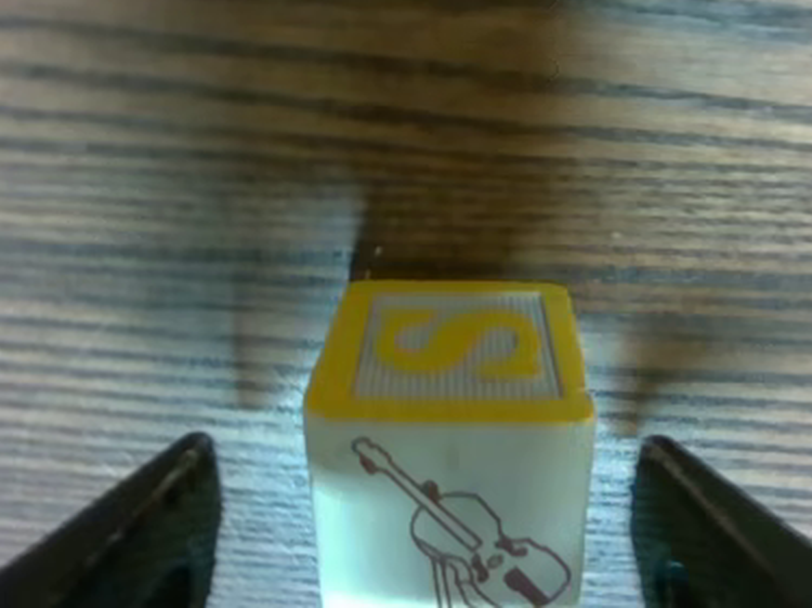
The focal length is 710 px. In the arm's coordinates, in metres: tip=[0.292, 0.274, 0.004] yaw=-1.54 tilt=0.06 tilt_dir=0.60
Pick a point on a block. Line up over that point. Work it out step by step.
Block: pixel (451, 423)
Spot straight below the gripper: (421, 473)
Gap right in the picture ≈ 0.004 m
Gap up in the picture ≈ 0.022 m
Picture right, in the arm's axes = (cos(yaw), sin(yaw)) = (cos(-1.54), sin(-1.54)) = (0.031, -1.000)
Picture up, in the arm's axes = (-sin(yaw), cos(yaw)) = (1.000, 0.031)
Move = gap right × picture right + gap up × picture up = 0.004 × (0.031, -1.000) + 0.022 × (1.000, 0.031) = (0.022, -0.003) m
Goal = tip + move = (0.292, 0.274) + (0.022, -0.003) = (0.314, 0.271) m
Distance to move = √(0.022² + (-0.003)²) = 0.022 m
Lined up already (within 0.02 m)? 0.022 ≥ 0.02, so no
